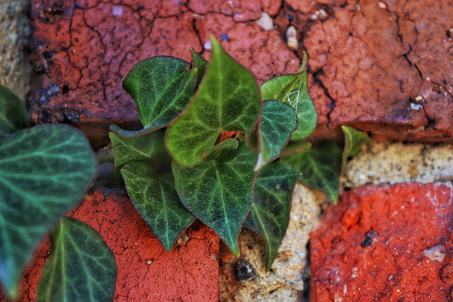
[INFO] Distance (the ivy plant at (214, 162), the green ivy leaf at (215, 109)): 2.4 centimeters
